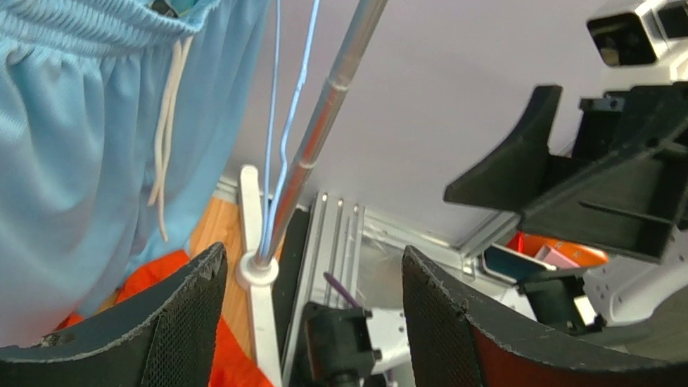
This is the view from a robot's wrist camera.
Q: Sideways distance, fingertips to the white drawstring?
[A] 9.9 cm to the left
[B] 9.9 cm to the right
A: A
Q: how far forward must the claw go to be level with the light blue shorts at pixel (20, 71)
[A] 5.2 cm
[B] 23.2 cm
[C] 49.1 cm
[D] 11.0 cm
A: D
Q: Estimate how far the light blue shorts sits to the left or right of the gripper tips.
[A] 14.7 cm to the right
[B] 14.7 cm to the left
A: B
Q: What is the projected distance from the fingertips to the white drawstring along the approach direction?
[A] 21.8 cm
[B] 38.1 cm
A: A
